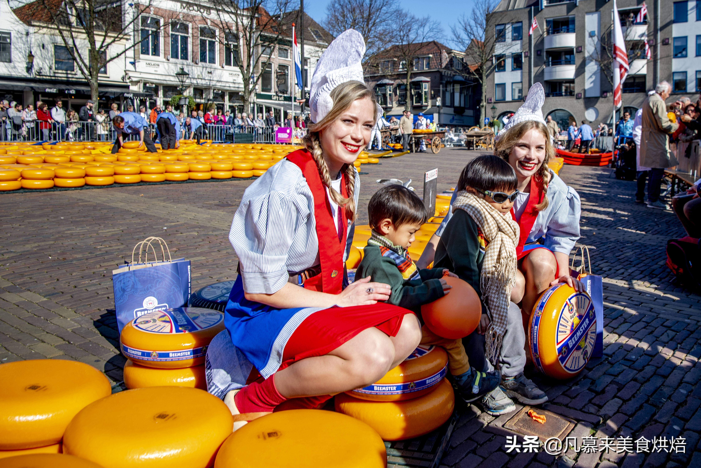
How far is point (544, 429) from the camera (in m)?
2.576
